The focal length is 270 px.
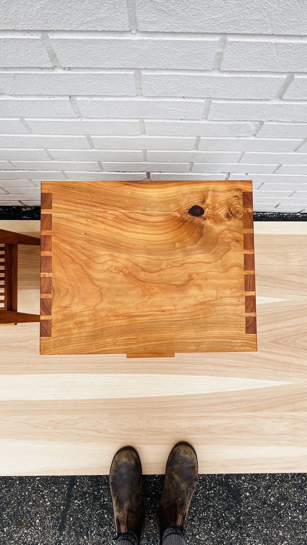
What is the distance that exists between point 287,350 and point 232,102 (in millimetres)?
911

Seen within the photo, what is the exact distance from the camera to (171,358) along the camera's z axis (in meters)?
1.06

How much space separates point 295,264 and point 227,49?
0.81 metres

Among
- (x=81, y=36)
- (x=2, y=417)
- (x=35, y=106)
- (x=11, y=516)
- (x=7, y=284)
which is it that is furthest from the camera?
(x=11, y=516)

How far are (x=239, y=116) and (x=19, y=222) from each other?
875mm

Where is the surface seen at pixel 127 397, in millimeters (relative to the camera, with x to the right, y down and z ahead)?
(-99, 486, 1043)

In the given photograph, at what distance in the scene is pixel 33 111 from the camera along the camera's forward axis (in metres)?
0.63

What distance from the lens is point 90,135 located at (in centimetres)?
71

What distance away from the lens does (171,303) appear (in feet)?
2.19

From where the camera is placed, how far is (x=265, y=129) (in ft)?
2.26

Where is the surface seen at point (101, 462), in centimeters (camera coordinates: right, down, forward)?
(-20, 73, 104)

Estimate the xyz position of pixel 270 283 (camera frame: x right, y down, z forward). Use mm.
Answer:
(466, 45, 1075)

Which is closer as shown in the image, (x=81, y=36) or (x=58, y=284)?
(x=81, y=36)

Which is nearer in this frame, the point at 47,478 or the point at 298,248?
the point at 298,248

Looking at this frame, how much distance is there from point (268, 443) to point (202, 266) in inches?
33.5

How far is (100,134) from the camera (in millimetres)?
702

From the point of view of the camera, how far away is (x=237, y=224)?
0.67 metres

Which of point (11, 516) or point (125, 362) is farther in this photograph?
point (11, 516)

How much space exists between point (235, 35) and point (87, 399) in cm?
114

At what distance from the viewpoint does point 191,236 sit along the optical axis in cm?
67

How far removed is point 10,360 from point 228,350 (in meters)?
0.85

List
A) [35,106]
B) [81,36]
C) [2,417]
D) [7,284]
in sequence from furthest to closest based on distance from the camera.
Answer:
[2,417]
[7,284]
[35,106]
[81,36]

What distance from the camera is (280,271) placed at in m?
1.07
